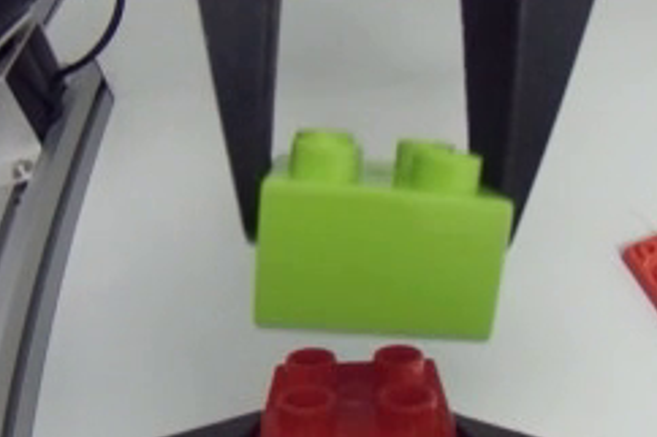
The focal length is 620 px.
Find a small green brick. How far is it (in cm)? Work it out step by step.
Position in the image: (381, 237)
Endpoints: (258, 226), (505, 241)
Size in pixels = √((505 − 258)² + (241 − 226)²) = 247 px
True size ≈ 3.0 cm
Depth = focal length × true size ÷ size in pixels = 620 × 3.0 ÷ 247 = 7.5 cm
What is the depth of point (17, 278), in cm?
26.9
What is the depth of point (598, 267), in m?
0.285
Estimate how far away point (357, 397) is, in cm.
10.7
